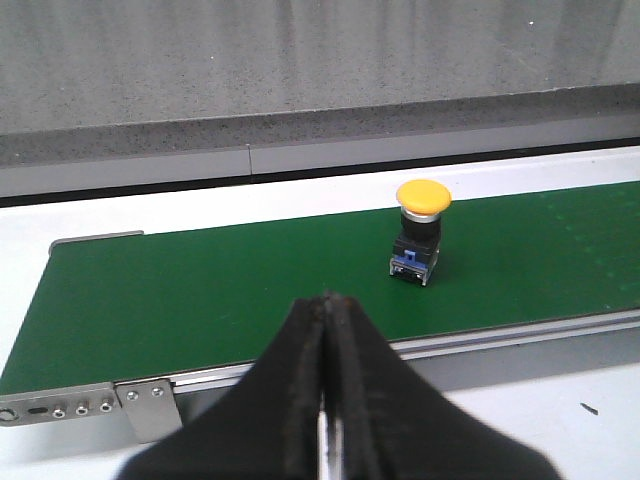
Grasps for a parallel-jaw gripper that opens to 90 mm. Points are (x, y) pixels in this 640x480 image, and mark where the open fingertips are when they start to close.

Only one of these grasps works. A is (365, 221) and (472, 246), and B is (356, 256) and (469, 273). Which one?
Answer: A

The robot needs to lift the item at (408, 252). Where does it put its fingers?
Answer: [[379, 221], [460, 231]]

